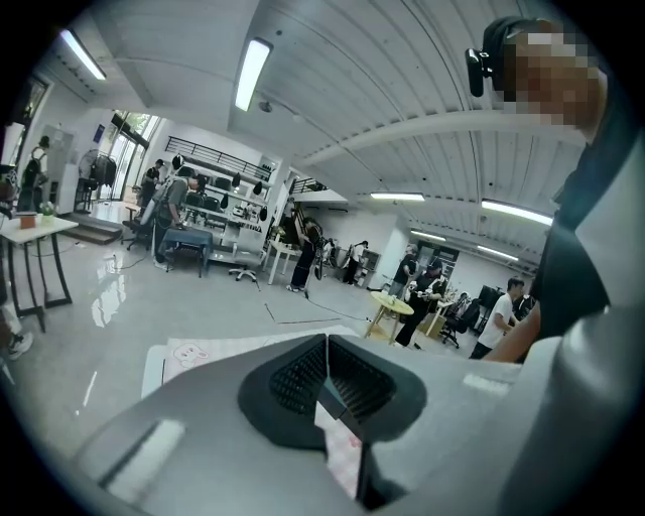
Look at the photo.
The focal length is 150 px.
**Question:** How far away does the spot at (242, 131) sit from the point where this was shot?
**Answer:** 2.409 metres

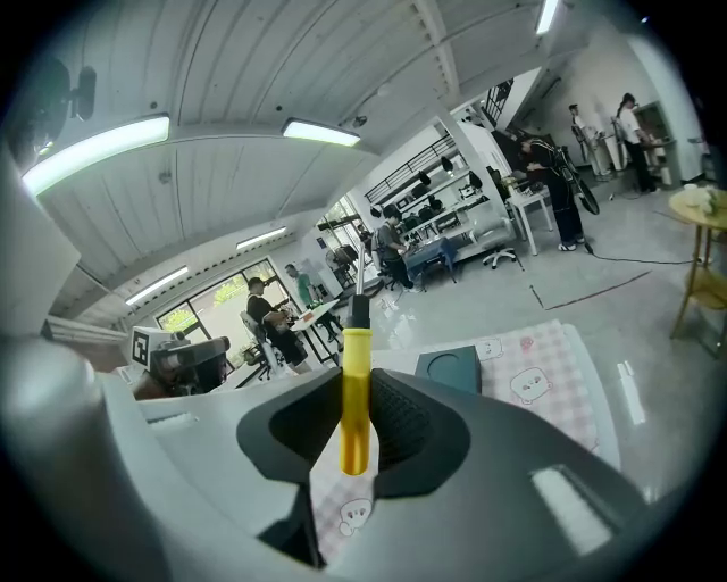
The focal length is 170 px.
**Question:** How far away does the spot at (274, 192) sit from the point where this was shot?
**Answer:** 2.682 metres

